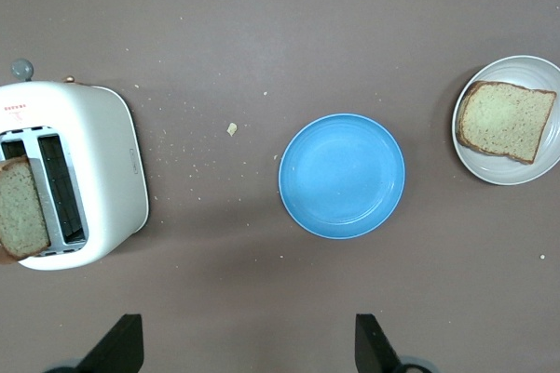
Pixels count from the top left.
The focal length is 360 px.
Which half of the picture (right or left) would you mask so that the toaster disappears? left
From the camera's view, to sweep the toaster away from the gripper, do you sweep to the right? no
